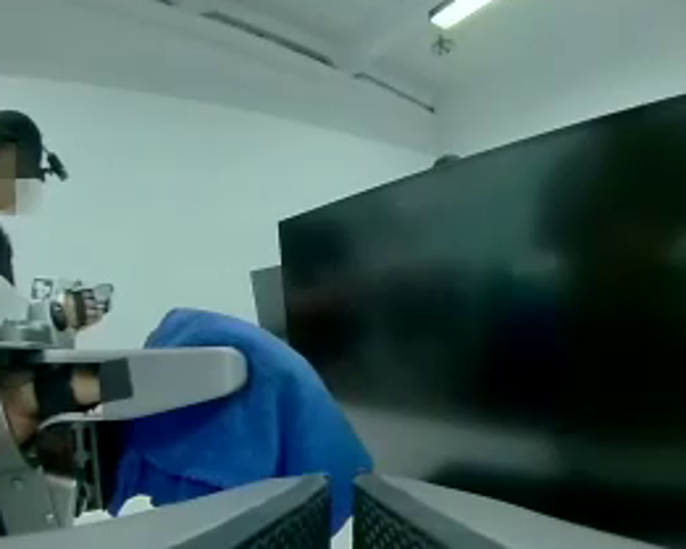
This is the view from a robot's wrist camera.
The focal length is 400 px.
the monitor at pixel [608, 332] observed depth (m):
0.25
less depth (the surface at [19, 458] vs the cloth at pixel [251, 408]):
surface at [19, 458]
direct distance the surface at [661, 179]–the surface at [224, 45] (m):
3.21
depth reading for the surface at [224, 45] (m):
2.72
